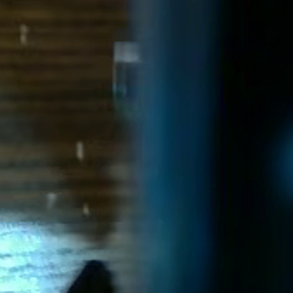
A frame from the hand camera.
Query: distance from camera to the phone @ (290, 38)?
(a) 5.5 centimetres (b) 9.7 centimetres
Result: b
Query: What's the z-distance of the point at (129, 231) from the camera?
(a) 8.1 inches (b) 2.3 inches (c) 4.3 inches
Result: c
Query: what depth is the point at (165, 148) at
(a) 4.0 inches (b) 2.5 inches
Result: a
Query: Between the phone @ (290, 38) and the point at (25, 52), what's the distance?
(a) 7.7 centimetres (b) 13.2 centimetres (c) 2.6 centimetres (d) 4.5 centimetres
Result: d
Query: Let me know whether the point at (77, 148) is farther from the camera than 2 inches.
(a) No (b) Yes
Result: b
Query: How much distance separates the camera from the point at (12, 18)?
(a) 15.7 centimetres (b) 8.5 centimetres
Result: b
